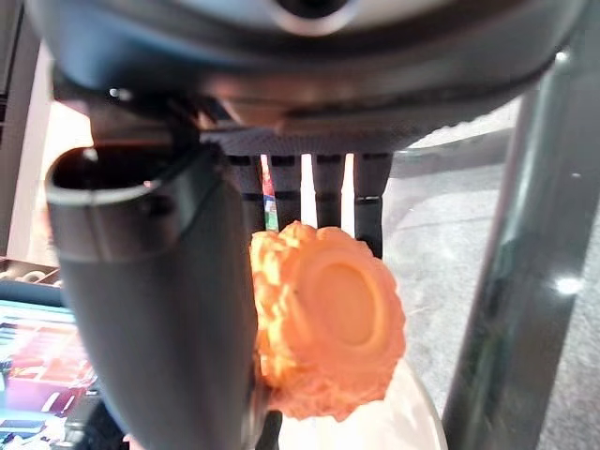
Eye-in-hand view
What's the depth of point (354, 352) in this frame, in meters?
about 0.097 m
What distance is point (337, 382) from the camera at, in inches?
about 3.6 in
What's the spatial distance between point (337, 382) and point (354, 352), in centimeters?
about 1.2 cm
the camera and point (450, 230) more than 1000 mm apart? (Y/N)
N
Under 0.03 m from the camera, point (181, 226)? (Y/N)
N
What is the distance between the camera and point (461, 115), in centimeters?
about 6.2 cm
